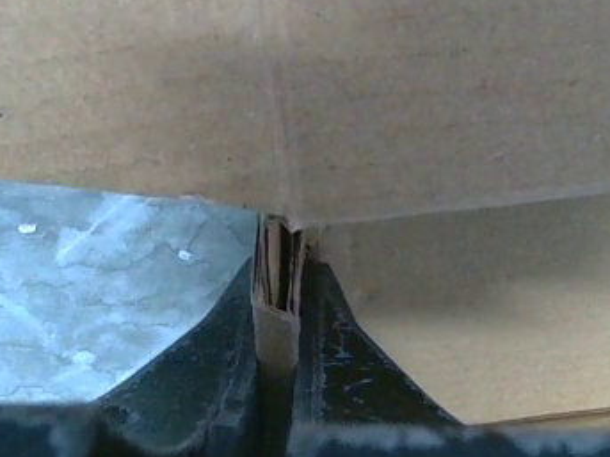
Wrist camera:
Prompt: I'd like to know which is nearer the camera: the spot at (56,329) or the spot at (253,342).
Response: the spot at (253,342)

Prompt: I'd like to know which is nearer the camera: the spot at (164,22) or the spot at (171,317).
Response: the spot at (164,22)

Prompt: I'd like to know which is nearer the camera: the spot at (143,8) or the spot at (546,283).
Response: the spot at (143,8)

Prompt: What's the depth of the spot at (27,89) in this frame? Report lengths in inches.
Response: 3.2 inches

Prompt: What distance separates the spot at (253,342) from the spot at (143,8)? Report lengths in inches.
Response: 1.8 inches

